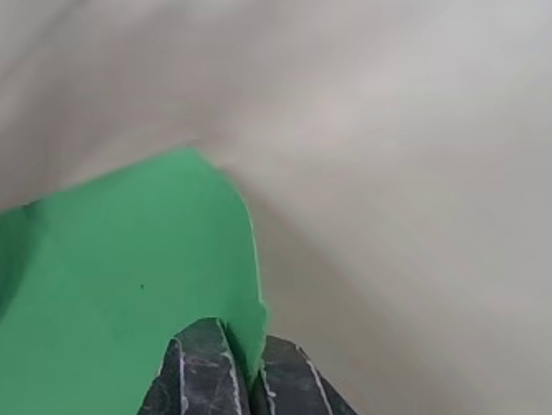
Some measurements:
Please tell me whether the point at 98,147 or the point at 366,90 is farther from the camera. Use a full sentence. Given the point at 98,147 and the point at 366,90, the farther one from the lens is the point at 98,147.
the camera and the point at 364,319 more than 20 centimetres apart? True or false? False
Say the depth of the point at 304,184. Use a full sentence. The camera is separated from the point at 304,184 by 14 centimetres.
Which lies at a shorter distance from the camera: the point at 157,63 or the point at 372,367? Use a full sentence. In this photo, of the point at 157,63 and the point at 372,367, the one closer to the camera is the point at 372,367.
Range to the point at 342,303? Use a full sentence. The camera sees the point at 342,303 at a depth of 12 centimetres.
